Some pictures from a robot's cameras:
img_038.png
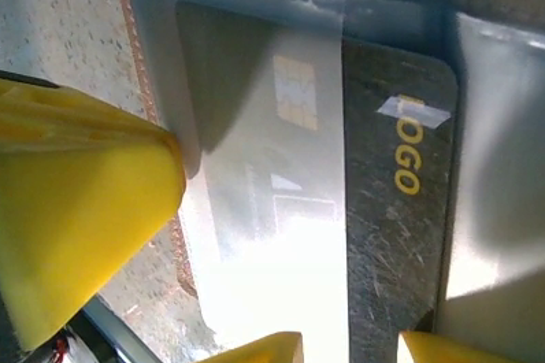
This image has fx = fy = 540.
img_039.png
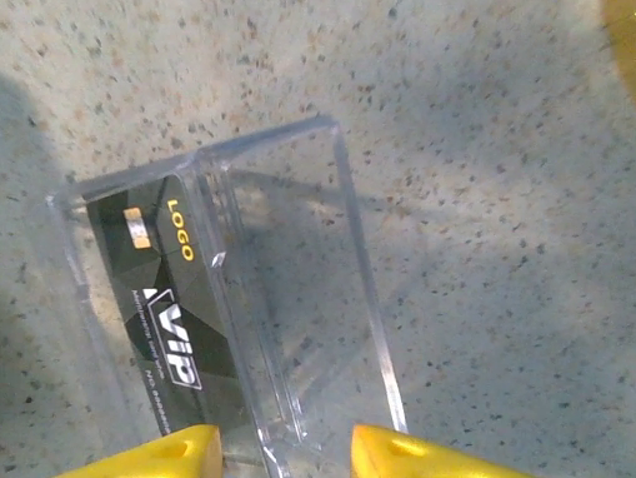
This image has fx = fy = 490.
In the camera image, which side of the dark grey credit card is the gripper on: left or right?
right
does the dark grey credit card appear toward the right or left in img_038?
right
